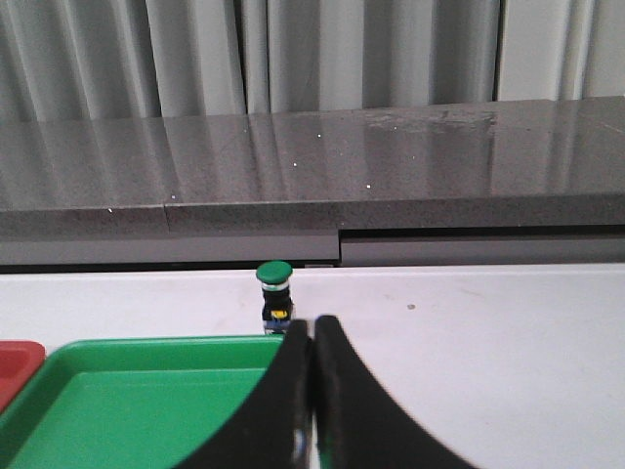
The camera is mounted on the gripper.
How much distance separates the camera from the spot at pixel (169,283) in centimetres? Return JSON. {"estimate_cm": 63.9}
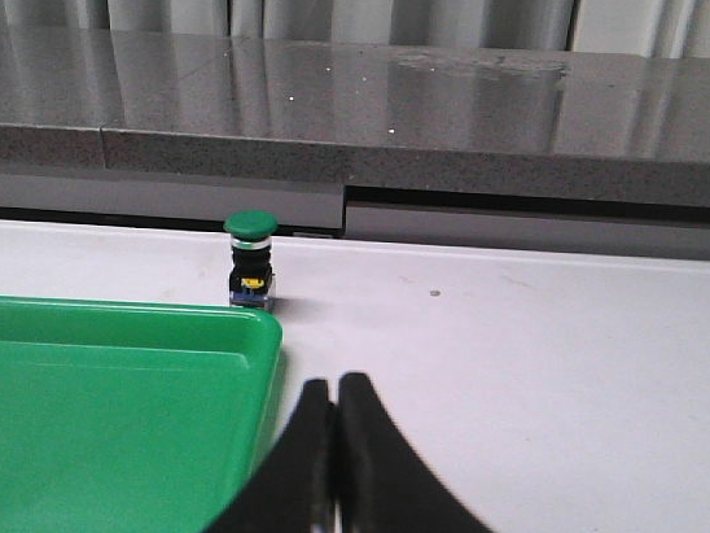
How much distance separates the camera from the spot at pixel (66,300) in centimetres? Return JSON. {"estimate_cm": 45.1}
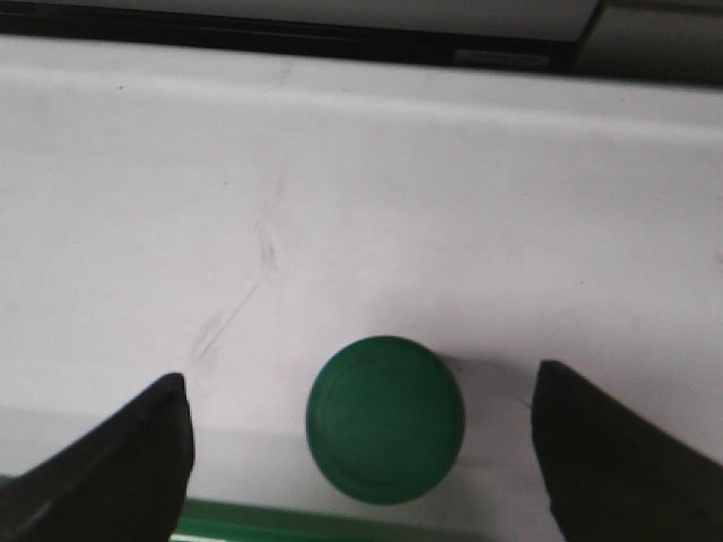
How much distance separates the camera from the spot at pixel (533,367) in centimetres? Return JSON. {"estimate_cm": 20.5}
